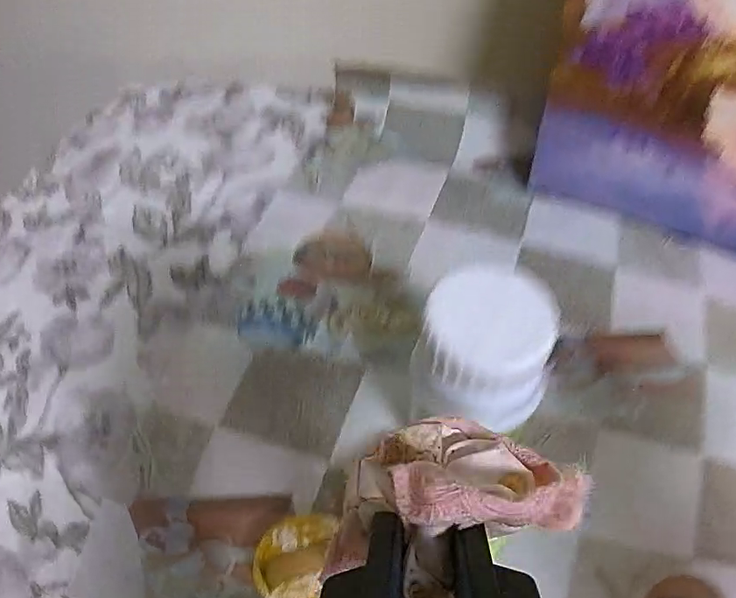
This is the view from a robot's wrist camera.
How far away does the surface at (564, 119) sit from the point where this was shot?

About 14 inches.

Which is farther out, the surface at (642, 69) or the surface at (262, 45)?

The surface at (262, 45) is further away.

For the surface at (124, 87) and the surface at (521, 243), which is farther from the camera?

The surface at (124, 87) is deeper.

How far does the surface at (411, 536) lie from the point of view of this shot?

The depth is 4 inches.

Work out how far the surface at (366, 52) is from the camera's viewpoint.

Somewhere near 19 inches.

How long would a straight line from the surface at (411, 536) to the surface at (262, 45) be?

Roughly 20 inches in a straight line.

